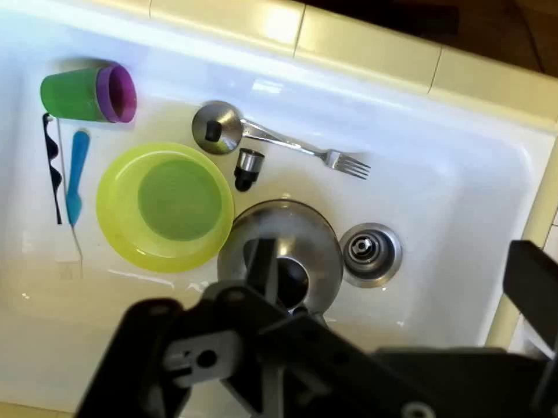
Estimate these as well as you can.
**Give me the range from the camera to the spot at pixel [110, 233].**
Roughly 59.4 cm.

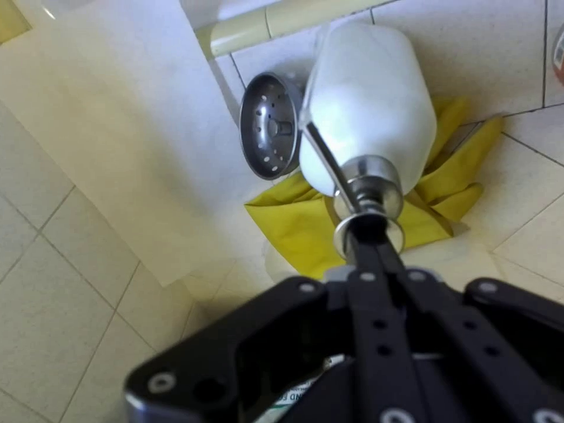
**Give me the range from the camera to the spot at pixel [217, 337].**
Roughly 9.9 cm.

